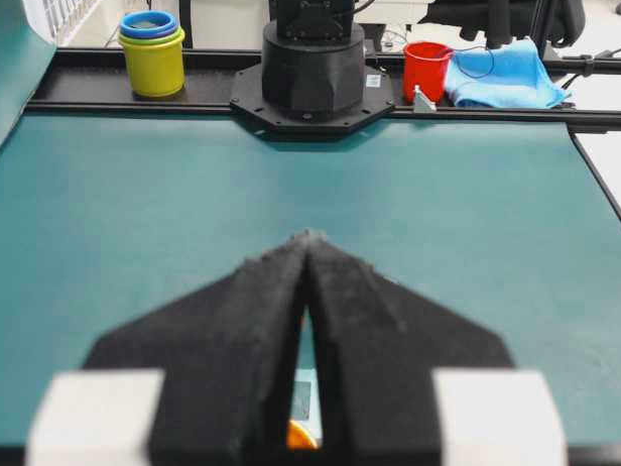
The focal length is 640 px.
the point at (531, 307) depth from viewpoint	56.2 centimeters.
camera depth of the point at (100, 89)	100.8 centimeters.
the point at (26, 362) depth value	48.9 centimeters.
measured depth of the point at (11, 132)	87.1 centimeters.
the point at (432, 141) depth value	86.8 centimeters.
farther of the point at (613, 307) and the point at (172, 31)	The point at (172, 31).
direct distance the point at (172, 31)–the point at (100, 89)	15.9 centimeters.
